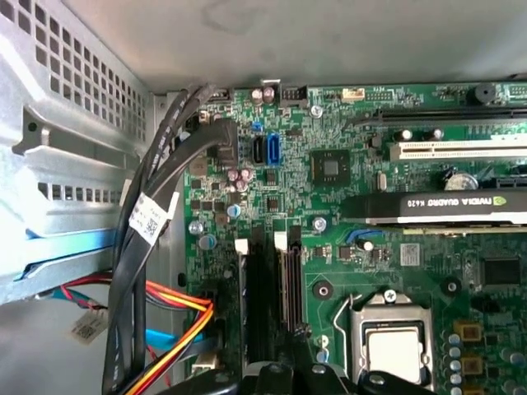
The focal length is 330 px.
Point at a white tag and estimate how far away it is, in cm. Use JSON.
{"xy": [151, 215], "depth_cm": 12.0}
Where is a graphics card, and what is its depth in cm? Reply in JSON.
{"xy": [436, 206], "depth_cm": 11.9}
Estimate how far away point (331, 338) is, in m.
0.187
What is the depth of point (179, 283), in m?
0.190
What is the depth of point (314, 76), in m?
0.181
